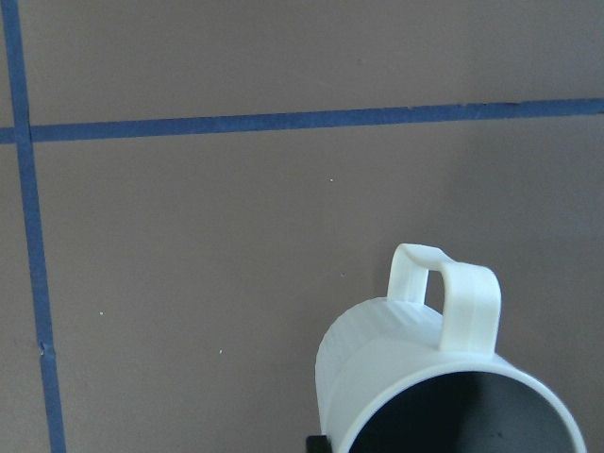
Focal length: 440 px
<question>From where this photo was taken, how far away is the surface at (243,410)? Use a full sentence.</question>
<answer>The distance between the camera and the surface at (243,410) comes out to 11.1in.</answer>
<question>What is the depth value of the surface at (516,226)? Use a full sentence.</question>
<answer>The surface at (516,226) has a depth from the camera of 10.8in.</answer>
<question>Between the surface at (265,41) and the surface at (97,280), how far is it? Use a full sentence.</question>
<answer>The distance of the surface at (97,280) from the surface at (265,41) is about 7.0in.</answer>
